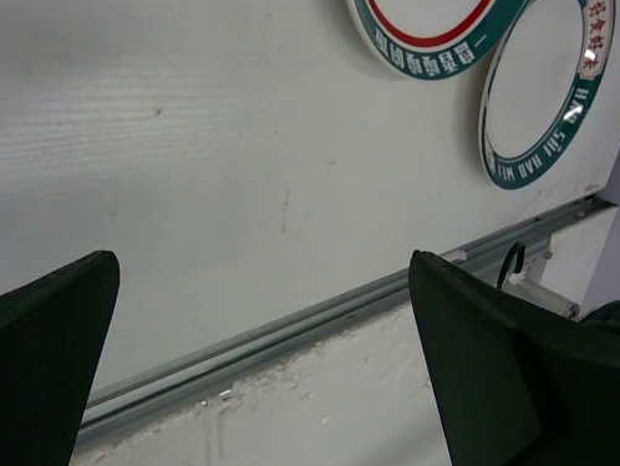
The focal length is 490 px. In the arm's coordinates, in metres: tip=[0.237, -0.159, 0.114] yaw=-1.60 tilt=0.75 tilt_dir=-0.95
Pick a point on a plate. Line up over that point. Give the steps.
Plate: at (549, 60)
Spot straight below the gripper: (125, 157)
Offset right in the image ≈ 0.394 m
Offset up in the image ≈ 0.006 m
Image right, in the arm's axes = (cos(yaw), sin(yaw)) = (cos(-1.60), sin(-1.60)) = (-0.029, -1.000)
Image up, in the arm's axes = (-sin(yaw), cos(yaw)) = (1.000, -0.029)
Move = offset right × image right + offset up × image up = 0.394 × (-0.029, -1.000) + 0.006 × (1.000, -0.029) = (-0.005, -0.394) m
New position = tip + move = (0.237, -0.159) + (-0.005, -0.394) = (0.232, -0.553) m
Length of the move = √((-0.005)² + (-0.394)²) = 0.394 m
Lined up to begin with (within 0.02 m)? 0.394 ≥ 0.02, so no
